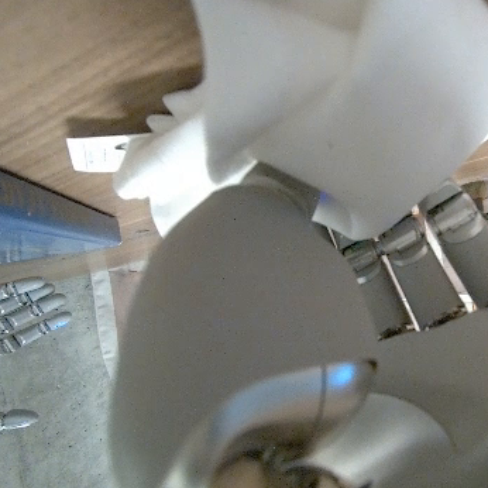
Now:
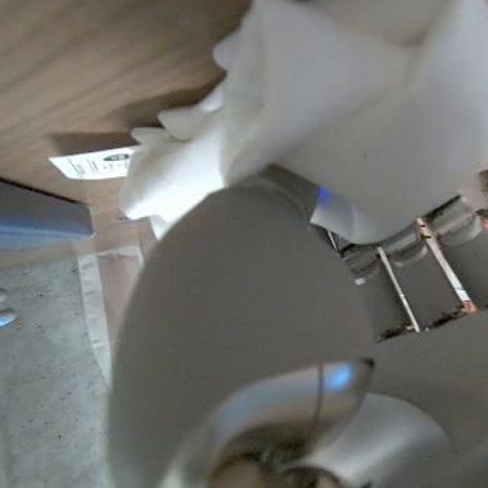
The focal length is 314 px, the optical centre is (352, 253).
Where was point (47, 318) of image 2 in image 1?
[61, 331]
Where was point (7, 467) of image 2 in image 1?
[21, 475]
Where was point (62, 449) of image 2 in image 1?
[72, 458]
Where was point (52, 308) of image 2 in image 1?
[66, 321]
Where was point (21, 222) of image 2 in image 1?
[74, 228]
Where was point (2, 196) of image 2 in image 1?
[63, 208]
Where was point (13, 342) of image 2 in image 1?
[29, 353]
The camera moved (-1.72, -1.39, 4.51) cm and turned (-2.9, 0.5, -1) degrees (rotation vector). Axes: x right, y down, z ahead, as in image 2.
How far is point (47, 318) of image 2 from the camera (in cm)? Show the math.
Match in image 1: (61, 331)
Lens distortion: small, but non-square pixels can throw off triangulation
Depth by eye: about 76.2 cm
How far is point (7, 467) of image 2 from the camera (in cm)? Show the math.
Match in image 1: (21, 475)
Lens distortion: small, but non-square pixels can throw off triangulation
Depth by eye: about 67.1 cm
